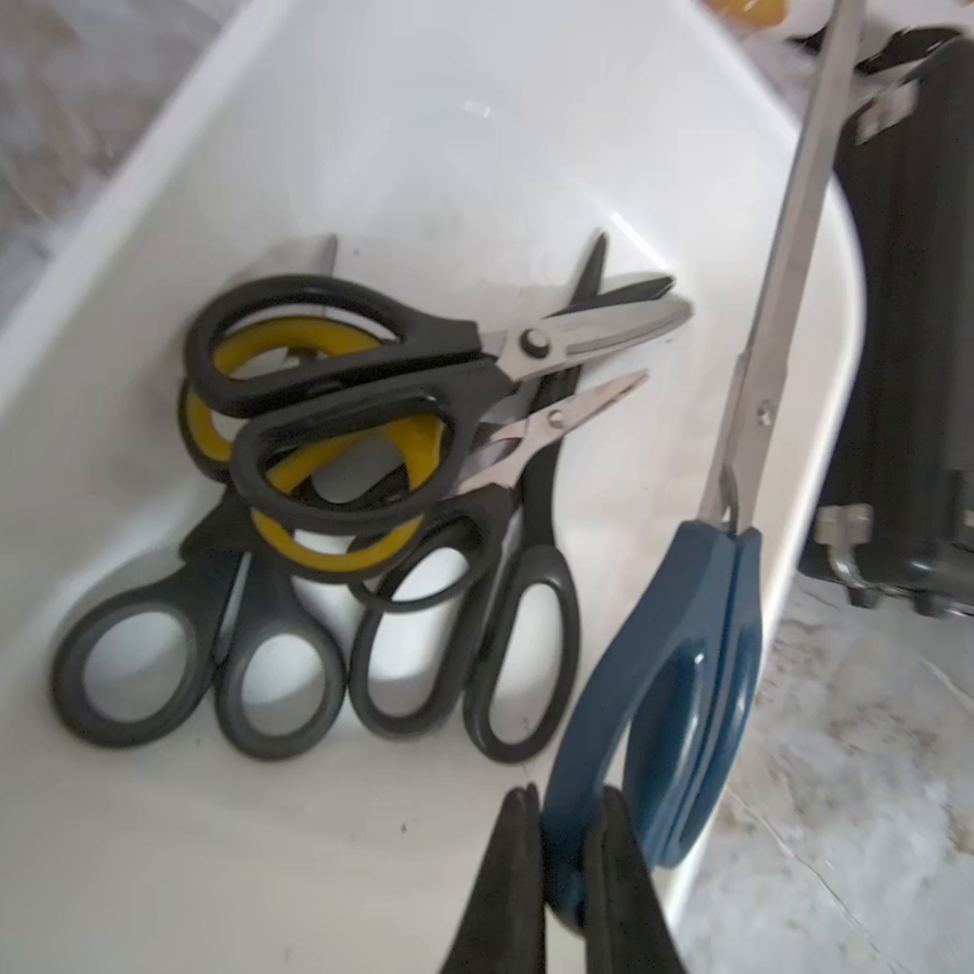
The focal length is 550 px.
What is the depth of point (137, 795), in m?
0.13
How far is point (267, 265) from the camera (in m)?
0.15
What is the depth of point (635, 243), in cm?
20.1
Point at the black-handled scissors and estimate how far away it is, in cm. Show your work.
Position in the image: (191, 596)
Endpoints: (132, 589), (279, 759)
Size in pixels = √((279 - 132)² + (759 - 589)²) = 225 px
Actual size ≈ 5.4 cm
Depth = focal length · actual size / size in pixels = 550 · 5.4 / 225 = 13.2 cm
